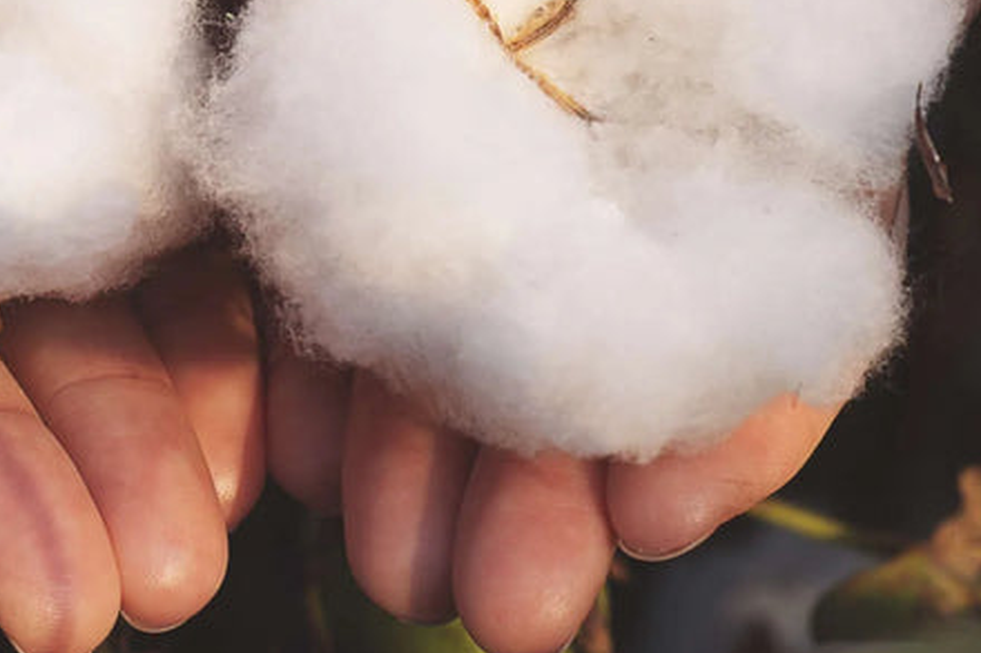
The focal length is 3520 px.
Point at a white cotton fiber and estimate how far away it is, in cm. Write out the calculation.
Pixel: (516, 228)
Endpoints: (221, 79), (848, 388)
Size in the image = sqrt((848 - 221)^2 + (388 - 79)^2) = 699 px
Actual size ≈ 7.6 cm
Distance = focal length * actual size / size in the image = 3520 * 7.6 / 699 = 38.3 cm
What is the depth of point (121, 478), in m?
0.381
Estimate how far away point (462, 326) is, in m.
0.378
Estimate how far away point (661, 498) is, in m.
0.375
